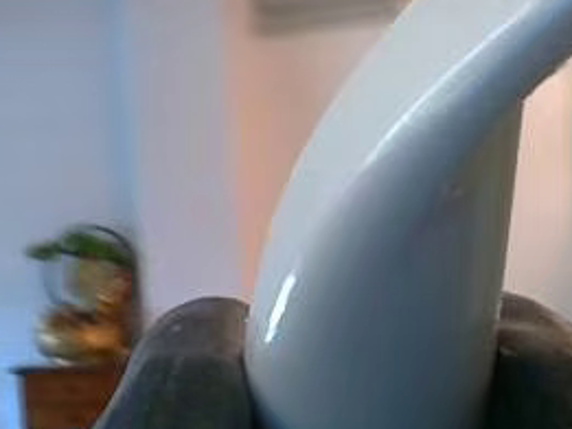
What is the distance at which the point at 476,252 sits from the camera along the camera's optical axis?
0.070 m

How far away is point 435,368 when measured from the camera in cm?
6.9

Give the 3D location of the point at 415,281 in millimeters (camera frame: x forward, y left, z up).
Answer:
(66, -9, -5)

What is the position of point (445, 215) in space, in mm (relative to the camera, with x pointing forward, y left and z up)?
(65, -11, 0)

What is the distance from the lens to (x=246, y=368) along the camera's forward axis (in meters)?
0.075

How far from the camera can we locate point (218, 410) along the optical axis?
7.1 cm

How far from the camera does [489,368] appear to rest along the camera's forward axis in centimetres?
7.2

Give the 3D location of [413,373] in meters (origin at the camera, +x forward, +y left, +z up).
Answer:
(0.068, -0.010, -0.012)

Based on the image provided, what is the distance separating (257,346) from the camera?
7.4 cm

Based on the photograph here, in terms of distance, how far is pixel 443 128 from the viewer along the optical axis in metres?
0.063

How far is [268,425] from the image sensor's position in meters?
0.072

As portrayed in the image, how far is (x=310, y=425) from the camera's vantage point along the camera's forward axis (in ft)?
0.227
